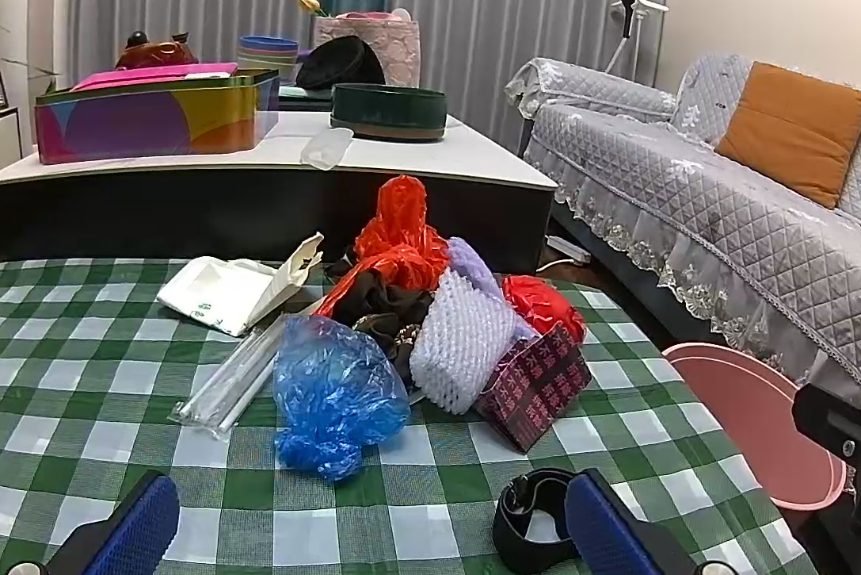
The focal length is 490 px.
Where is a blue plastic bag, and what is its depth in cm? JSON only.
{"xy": [340, 396], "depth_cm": 25.3}
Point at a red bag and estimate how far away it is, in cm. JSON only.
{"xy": [534, 300], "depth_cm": 36.0}
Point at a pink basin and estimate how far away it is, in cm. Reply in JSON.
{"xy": [750, 400], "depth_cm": 45.6}
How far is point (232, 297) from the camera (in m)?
0.39
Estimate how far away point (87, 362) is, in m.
0.31
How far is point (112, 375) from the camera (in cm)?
30.2
